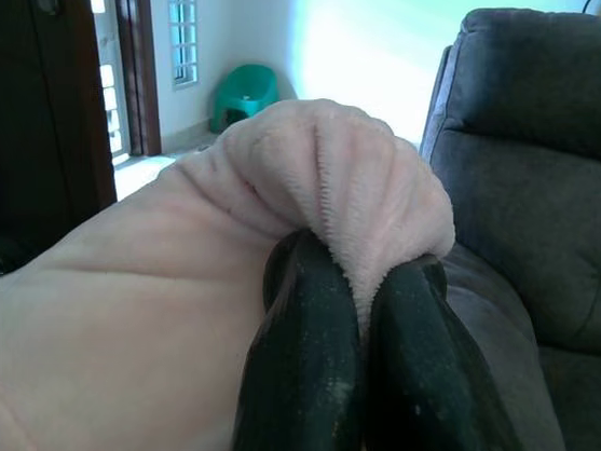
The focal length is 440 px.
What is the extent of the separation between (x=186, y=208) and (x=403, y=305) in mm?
73

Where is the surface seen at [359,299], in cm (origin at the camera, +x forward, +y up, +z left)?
(6.6, -1.1, -0.9)

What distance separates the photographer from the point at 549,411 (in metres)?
0.51

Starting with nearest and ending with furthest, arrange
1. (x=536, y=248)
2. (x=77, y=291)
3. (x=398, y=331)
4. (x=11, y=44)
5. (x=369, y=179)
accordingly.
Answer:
1. (x=398, y=331)
2. (x=369, y=179)
3. (x=77, y=291)
4. (x=536, y=248)
5. (x=11, y=44)

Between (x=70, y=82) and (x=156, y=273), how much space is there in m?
0.82

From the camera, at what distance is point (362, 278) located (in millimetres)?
68

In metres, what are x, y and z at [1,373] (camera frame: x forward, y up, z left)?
(0.097, -0.032, 0.065)

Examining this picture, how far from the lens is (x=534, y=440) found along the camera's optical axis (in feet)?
1.43

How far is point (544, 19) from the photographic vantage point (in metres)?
0.71

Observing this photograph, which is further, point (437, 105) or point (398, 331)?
point (437, 105)

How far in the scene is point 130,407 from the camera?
0.10 meters

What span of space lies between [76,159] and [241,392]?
91.8 centimetres

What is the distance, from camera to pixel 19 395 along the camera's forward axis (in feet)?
0.31

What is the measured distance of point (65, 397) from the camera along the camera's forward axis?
0.10 metres

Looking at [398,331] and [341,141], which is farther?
[341,141]

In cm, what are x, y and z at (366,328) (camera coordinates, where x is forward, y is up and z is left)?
(6.5, -1.5, -1.0)

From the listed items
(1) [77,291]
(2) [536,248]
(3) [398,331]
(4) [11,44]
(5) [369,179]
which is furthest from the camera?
(4) [11,44]

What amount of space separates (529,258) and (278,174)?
0.74 m

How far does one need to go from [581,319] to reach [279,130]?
79.9cm

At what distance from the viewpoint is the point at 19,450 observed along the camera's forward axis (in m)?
0.09

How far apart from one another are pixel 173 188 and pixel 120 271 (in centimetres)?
2.6

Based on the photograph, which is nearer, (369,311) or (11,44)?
(369,311)

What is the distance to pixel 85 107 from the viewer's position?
79.0 cm
